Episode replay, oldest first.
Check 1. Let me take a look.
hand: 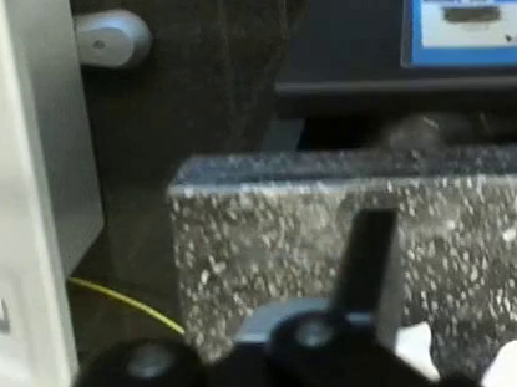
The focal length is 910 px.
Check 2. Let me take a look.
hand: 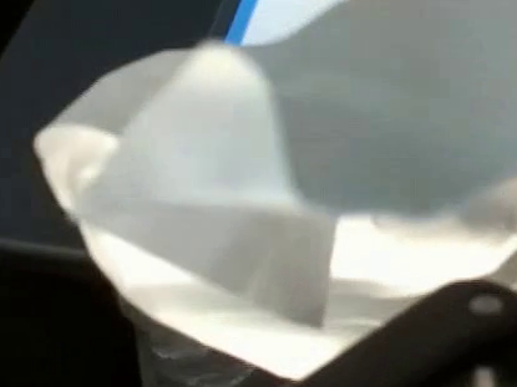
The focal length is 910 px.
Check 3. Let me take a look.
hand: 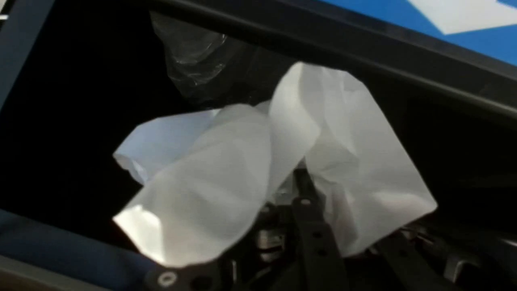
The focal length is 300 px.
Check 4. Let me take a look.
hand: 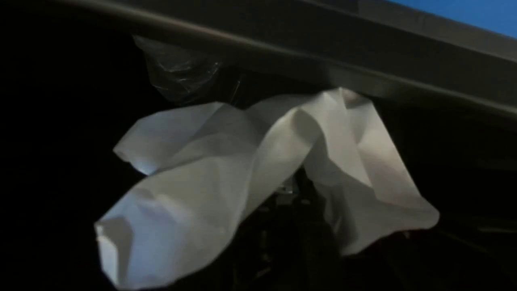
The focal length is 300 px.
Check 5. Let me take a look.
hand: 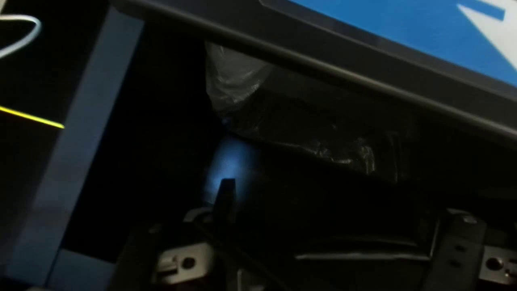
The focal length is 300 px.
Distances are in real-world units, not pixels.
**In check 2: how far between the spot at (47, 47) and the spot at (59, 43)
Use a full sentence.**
The vector from the spot at (47, 47) to the spot at (59, 43) has a length of 4 millimetres.

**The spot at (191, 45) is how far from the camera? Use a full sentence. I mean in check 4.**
The spot at (191, 45) appears at a camera distance of 97 millimetres.

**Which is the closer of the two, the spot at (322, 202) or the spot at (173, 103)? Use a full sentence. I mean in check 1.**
Of the spot at (173, 103) and the spot at (322, 202), the one nearer the lens is the spot at (322, 202).

